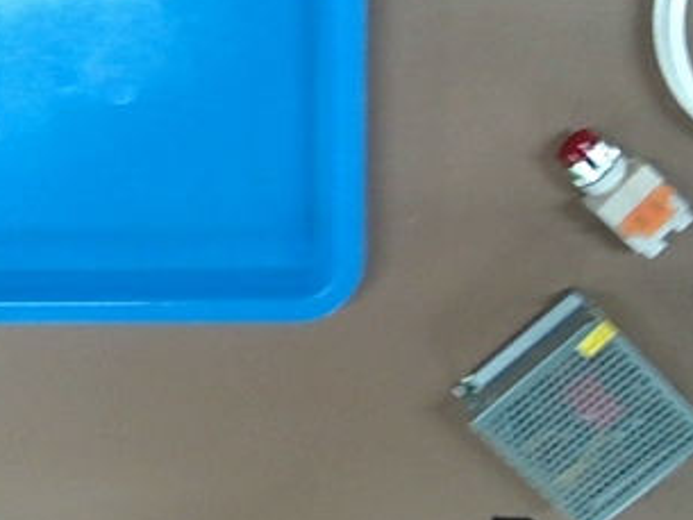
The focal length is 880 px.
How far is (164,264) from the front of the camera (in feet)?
1.730

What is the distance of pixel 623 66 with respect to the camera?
1.661 feet

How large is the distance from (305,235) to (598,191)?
16.9 centimetres

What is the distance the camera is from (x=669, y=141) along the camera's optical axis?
1.707 ft

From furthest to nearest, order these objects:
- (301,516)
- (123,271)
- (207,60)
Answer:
(301,516) → (123,271) → (207,60)

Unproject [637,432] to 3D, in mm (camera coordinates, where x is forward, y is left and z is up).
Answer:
(534, -170, -101)

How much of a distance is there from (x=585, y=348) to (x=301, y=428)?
0.597 ft

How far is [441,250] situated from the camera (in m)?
0.535

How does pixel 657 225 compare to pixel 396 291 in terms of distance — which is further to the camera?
pixel 396 291

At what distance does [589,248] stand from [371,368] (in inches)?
5.94

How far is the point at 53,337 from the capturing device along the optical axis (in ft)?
1.772

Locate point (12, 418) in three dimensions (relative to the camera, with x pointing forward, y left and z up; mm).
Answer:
(556, 216, -102)

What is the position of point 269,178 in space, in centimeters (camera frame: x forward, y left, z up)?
(51.4, 4.6, 4.8)

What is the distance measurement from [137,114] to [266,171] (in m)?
0.082

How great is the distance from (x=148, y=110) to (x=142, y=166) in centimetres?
3.4

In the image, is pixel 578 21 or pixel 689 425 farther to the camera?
pixel 689 425

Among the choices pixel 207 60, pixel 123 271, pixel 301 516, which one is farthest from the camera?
pixel 301 516

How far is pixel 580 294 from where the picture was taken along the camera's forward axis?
1.788ft

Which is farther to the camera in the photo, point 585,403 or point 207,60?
point 585,403

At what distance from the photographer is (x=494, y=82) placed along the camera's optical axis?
50.5 cm

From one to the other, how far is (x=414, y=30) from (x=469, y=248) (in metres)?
0.133

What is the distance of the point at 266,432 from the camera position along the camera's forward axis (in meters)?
0.566

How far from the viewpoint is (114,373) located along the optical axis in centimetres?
55.0
